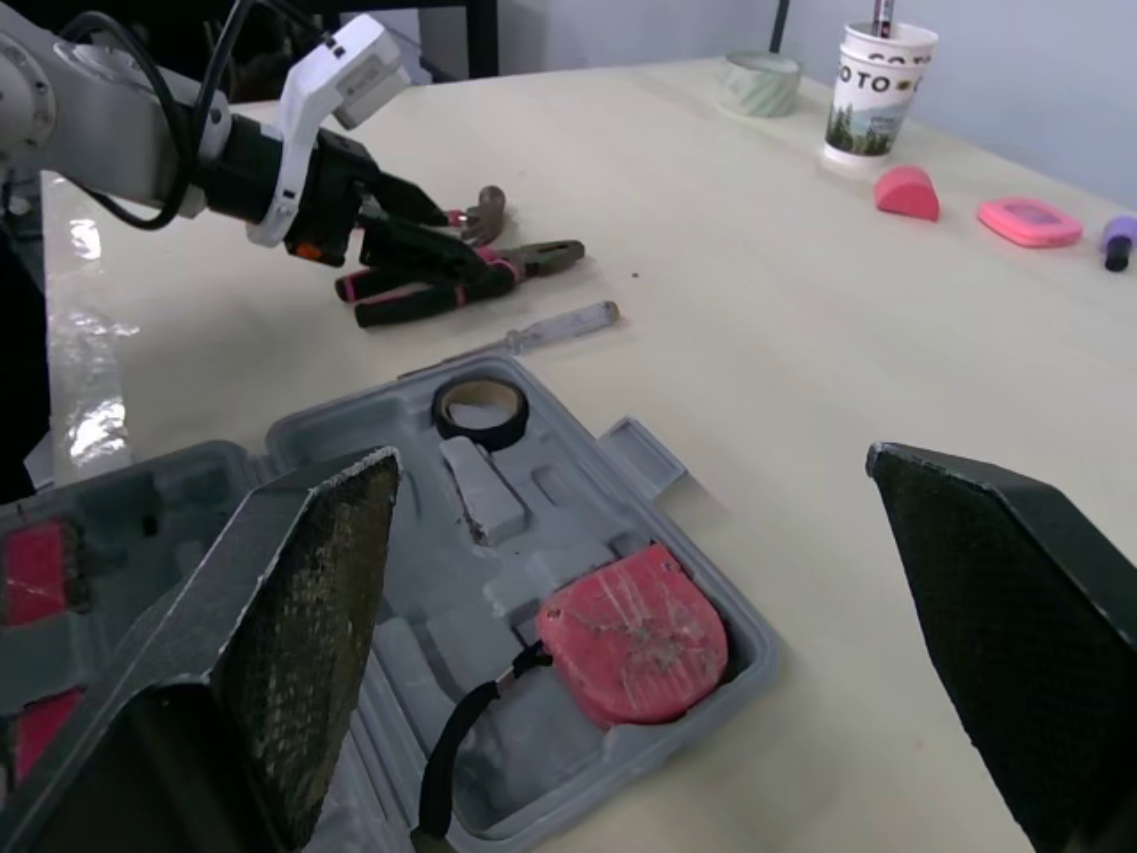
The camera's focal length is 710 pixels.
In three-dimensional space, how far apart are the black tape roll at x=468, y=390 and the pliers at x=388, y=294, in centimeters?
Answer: 10.2 centimeters
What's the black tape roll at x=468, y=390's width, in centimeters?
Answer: 4.6 centimeters
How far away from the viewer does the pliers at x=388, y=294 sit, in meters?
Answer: 0.405 meters
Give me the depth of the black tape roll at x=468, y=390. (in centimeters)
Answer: 34.2 centimeters
